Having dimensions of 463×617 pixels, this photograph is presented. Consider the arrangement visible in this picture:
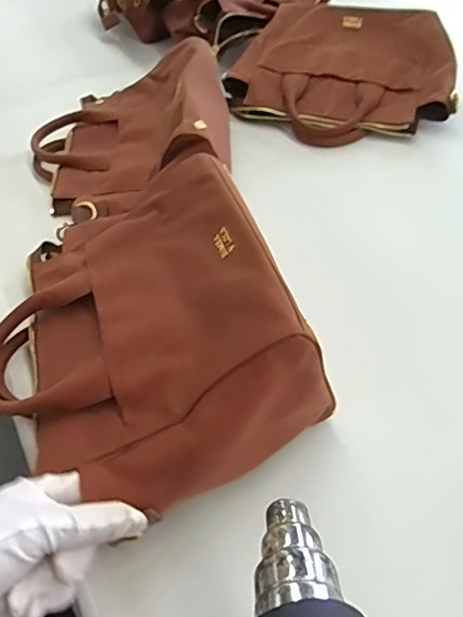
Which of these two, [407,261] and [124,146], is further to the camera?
[124,146]

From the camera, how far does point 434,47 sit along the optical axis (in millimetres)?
663

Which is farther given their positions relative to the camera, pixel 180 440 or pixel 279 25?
pixel 279 25

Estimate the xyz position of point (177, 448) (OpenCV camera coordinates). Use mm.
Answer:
(-32, 83, 312)

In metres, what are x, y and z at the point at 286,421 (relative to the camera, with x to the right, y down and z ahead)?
(0.035, 0.072, 0.332)

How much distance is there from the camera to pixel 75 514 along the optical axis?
292 millimetres

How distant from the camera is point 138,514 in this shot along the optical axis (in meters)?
0.300

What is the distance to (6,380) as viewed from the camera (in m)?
0.434

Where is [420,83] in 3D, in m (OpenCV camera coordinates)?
(0.243, -0.289, 0.650)

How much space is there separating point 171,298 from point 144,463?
0.390 ft

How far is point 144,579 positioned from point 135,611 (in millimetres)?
18

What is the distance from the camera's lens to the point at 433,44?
66.4 centimetres

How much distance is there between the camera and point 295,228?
1.802 feet

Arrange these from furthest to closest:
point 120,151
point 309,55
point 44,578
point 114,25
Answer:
point 114,25
point 309,55
point 120,151
point 44,578

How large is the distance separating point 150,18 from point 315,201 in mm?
545

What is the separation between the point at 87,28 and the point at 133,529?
969mm

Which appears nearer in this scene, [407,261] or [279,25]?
[407,261]

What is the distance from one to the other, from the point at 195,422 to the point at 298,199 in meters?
0.331

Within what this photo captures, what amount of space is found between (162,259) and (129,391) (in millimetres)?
113

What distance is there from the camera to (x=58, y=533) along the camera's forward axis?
28.1 cm

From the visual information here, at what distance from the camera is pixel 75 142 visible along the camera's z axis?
661 millimetres

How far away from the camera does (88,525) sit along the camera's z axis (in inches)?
11.35

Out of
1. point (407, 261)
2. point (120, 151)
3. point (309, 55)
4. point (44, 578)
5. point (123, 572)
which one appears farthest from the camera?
point (309, 55)
